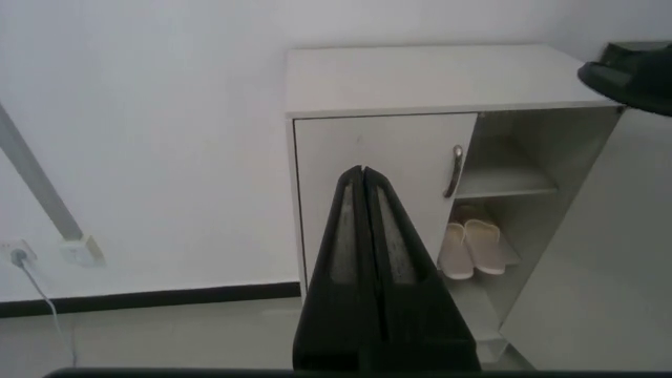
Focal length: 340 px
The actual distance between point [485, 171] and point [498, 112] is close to 6.4 inches.
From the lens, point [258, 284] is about 40.8 inches away.
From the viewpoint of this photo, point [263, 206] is 33.8 inches away.
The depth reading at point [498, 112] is 30.1 inches.
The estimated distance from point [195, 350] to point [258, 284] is 9.6 inches.
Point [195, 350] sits 37.8 inches from the camera.
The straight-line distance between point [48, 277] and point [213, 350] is 19.4 inches.
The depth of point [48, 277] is 37.1 inches.
